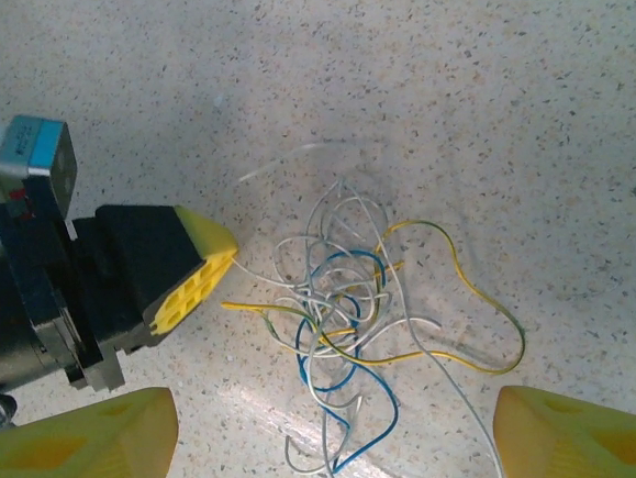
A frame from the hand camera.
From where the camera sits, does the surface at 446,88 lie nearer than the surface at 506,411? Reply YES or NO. NO.
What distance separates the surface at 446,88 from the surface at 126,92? 246 mm.
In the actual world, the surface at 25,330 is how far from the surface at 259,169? 156 mm.
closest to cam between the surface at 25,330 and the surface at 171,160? The surface at 25,330.
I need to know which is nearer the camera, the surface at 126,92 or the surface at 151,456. The surface at 151,456.
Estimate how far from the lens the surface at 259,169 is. 278 mm.
